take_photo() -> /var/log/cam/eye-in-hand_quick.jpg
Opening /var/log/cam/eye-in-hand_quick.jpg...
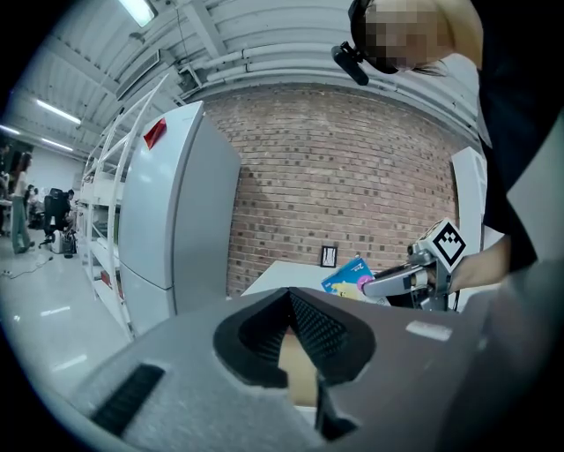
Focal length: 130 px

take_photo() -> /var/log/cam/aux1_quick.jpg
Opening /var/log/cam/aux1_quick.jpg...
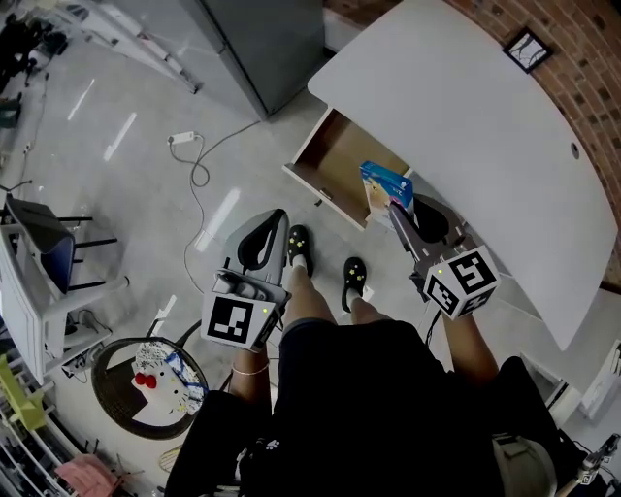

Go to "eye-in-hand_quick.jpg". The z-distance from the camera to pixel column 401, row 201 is 34.0 inches.
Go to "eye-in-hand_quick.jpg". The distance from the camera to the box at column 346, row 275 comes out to 8.4 inches.
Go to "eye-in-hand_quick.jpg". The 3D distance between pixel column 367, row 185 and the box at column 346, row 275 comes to 37.1 inches.
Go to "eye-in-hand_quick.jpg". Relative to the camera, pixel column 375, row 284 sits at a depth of 7.2 inches.
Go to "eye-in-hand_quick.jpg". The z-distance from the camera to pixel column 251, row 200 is 39.4 inches.
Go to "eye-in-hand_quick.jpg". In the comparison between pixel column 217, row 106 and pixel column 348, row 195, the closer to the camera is pixel column 348, row 195.
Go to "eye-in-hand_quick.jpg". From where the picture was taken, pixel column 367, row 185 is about 35.6 inches away.
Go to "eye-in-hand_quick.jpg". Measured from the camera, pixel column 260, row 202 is 39.0 inches away.
